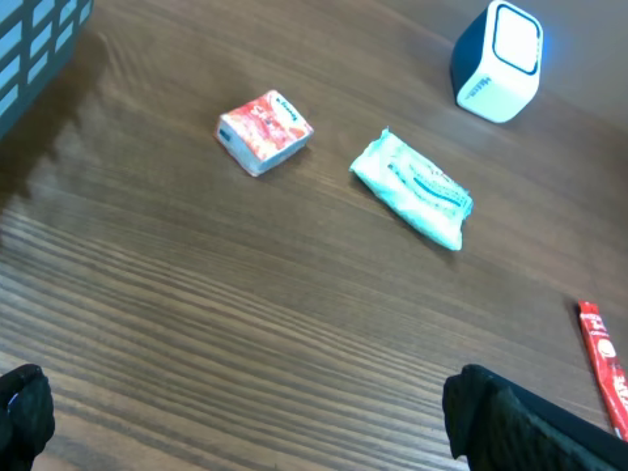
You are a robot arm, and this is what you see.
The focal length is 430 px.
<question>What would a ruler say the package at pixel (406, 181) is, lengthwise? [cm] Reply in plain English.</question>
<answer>The true length of the package at pixel (406, 181), not its pixel size, is 11.0cm.</answer>
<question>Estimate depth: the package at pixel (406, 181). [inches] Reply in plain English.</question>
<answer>The estimated depth of the package at pixel (406, 181) from the camera is 15.2in.</answer>
